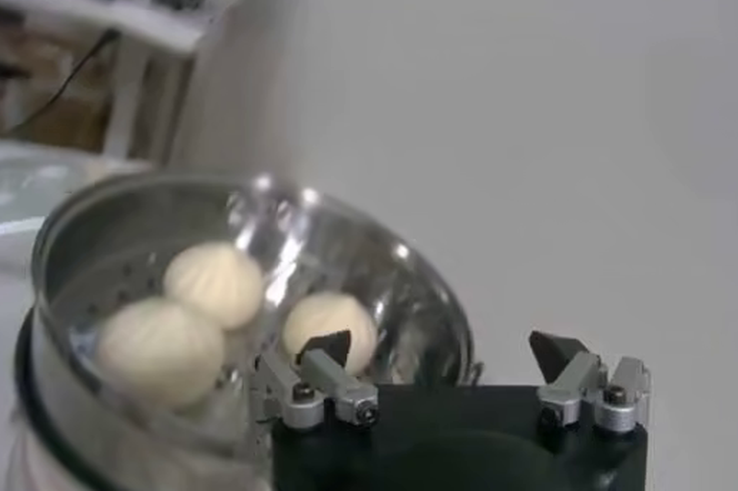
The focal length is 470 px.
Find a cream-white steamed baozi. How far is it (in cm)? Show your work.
Location: (212, 275)
Endpoints: (177, 257), (260, 305)
Apparent size = √((260 − 177)² + (305 − 257)²) = 96 px
Real size ≈ 7.3 cm
Depth = focal length × real size / apparent size = 470 × 7.3 / 96 = 35.7 cm
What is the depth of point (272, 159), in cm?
112.2
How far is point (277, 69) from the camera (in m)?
1.174
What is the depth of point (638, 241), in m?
0.451
